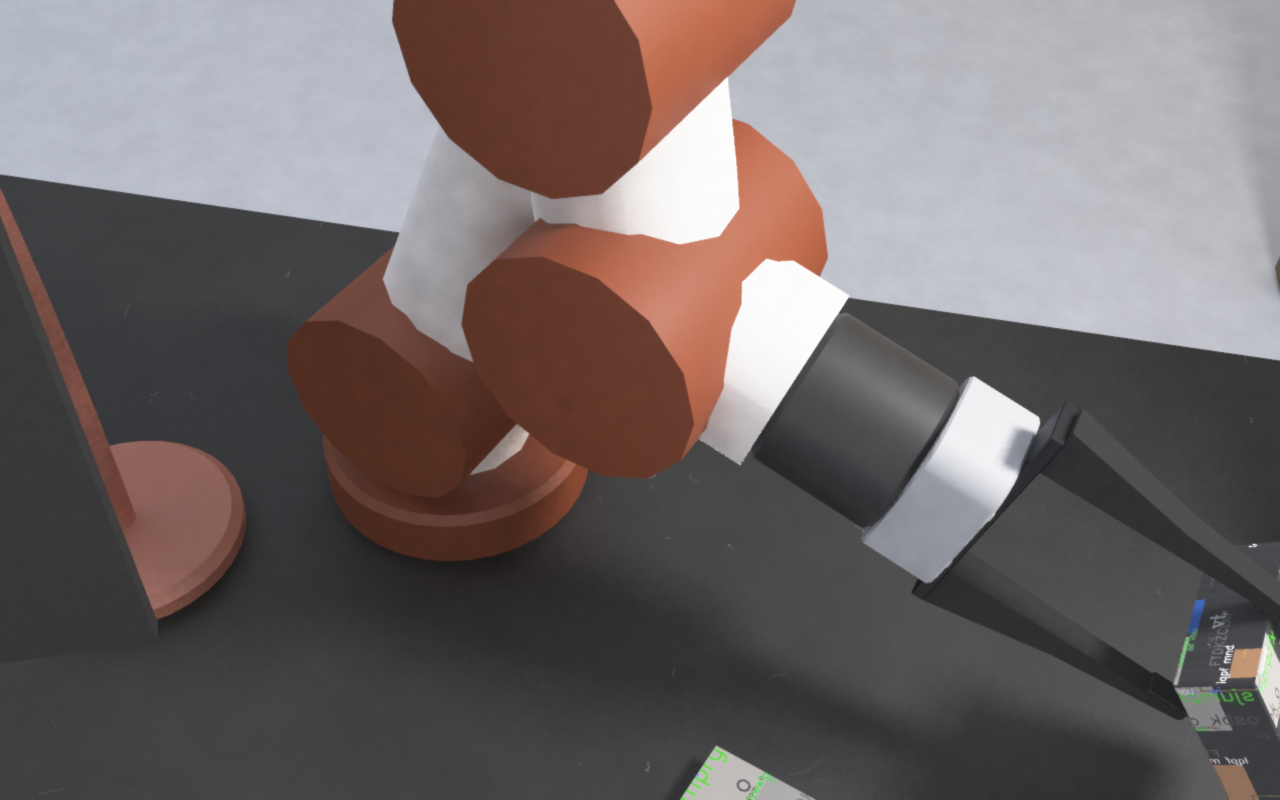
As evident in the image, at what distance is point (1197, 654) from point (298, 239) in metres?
0.60

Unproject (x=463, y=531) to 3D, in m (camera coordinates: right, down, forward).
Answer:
(-0.088, 0.065, 0.693)

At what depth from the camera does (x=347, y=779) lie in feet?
2.05

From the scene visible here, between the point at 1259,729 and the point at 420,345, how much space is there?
375 mm

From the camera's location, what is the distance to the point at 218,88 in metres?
2.17

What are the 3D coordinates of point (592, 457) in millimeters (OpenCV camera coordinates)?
(-19, 23, 565)

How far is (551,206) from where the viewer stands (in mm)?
524

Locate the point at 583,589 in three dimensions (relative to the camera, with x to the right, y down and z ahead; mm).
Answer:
(-28, 96, 702)

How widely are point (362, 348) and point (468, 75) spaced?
18.2 centimetres

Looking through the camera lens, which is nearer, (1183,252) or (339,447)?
(339,447)

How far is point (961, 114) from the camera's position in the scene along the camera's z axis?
7.049ft

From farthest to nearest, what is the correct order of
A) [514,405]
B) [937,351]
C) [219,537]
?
[937,351]
[219,537]
[514,405]

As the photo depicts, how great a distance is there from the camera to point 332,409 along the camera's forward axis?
26.79 inches

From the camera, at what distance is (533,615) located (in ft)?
2.26

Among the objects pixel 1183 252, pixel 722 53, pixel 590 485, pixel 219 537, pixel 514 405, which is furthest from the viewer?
pixel 1183 252

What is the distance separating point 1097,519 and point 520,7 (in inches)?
17.45

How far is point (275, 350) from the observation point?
823 millimetres

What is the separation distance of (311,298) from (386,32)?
5.103ft

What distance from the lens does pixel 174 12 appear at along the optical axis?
2334 millimetres

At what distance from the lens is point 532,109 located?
482 mm

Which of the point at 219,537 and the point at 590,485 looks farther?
the point at 590,485

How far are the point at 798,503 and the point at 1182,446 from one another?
0.22 meters
